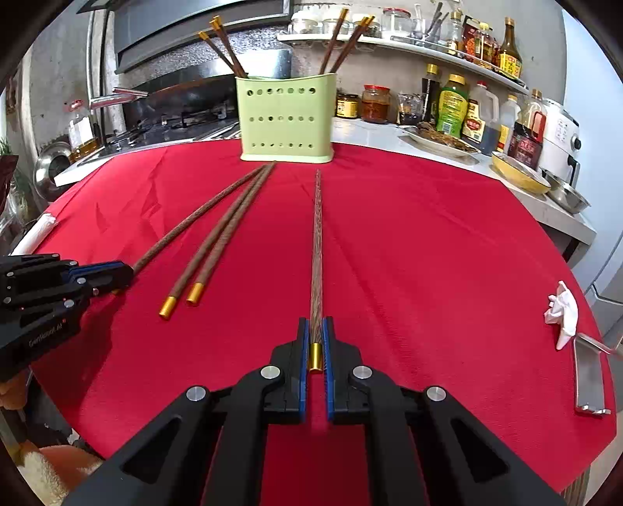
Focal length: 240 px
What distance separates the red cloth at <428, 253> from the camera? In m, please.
The red cloth at <428, 253> sits about 0.190 m away.
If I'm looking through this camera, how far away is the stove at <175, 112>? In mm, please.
I'd say 521 mm.
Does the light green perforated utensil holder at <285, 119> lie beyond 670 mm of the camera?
Nope
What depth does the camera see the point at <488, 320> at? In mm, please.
Roughly 140 mm.
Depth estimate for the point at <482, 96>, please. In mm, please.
That's 483 mm.
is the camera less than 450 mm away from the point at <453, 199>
Yep
